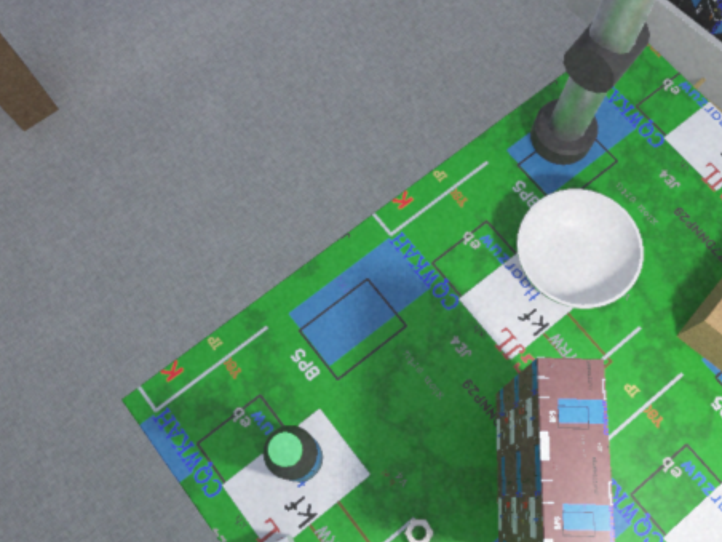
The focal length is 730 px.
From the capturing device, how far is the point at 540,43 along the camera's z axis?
202.1 centimetres

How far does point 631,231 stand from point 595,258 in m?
0.05

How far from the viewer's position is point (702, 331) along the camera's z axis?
78.6 centimetres

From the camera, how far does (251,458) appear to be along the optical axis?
2.636ft

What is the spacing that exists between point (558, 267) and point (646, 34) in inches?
10.77

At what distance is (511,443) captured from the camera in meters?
0.71

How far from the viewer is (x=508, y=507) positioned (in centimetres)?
72.0

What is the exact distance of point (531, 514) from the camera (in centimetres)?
61.6

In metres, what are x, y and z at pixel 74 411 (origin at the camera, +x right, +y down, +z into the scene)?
(-0.679, 0.333, 1.735)

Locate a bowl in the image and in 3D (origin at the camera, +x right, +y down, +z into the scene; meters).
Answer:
(580, 248), at (0.263, -0.027, 0.867)

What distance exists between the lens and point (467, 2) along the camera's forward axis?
2.06 meters

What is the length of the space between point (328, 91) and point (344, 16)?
0.793ft

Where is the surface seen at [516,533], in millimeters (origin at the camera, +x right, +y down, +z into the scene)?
(146, 246, 676)

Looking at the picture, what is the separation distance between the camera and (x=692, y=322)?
816 mm
